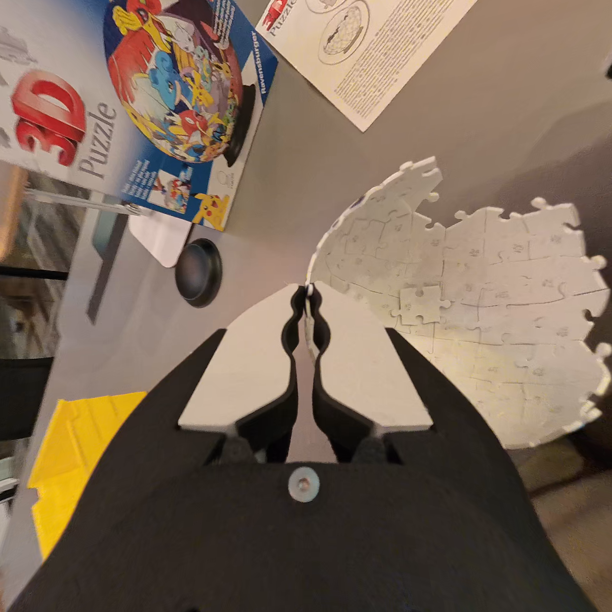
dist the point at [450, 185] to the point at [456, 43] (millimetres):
102
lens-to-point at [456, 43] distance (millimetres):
186
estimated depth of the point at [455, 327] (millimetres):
150
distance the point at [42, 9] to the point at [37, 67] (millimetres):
31
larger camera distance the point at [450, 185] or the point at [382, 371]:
point at [450, 185]
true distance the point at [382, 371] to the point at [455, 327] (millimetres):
98
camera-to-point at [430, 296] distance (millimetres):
156
